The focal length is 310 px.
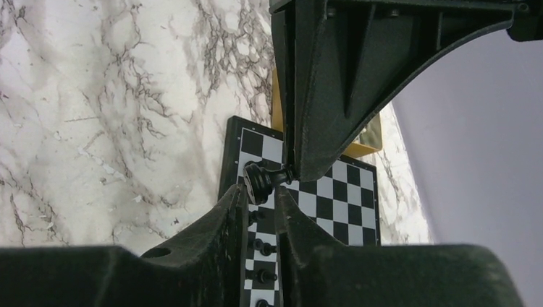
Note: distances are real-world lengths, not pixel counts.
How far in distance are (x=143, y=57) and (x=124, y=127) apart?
0.092m

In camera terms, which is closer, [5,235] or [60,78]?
[5,235]

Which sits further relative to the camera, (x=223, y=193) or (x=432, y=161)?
(x=432, y=161)

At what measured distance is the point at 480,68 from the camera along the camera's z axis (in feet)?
1.781

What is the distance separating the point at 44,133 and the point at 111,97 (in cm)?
7.3

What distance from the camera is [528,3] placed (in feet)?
0.540

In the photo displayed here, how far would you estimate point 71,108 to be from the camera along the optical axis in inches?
12.12

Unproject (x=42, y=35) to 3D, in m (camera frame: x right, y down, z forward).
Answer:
(-0.229, -0.119, 0.310)

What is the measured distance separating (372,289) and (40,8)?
1.343 ft

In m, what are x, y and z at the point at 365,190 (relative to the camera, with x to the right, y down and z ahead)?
(0.153, 0.060, 0.512)

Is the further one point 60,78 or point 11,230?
point 60,78

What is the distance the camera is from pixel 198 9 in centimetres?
43.3

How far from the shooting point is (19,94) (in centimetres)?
28.6

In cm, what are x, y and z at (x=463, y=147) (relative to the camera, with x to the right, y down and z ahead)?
(35.6, -1.1, 57.7)

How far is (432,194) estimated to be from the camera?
632 millimetres

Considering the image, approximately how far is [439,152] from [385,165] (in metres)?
0.118

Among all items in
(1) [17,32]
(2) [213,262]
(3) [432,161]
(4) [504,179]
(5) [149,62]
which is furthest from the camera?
(3) [432,161]

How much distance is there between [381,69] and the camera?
14.1 cm

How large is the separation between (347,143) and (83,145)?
0.271m

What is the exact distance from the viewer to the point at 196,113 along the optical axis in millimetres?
388

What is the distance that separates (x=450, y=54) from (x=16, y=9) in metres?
0.646

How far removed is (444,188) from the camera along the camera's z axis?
0.611 meters

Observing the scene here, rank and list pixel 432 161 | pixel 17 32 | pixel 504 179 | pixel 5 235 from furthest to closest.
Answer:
pixel 432 161 > pixel 504 179 > pixel 17 32 > pixel 5 235
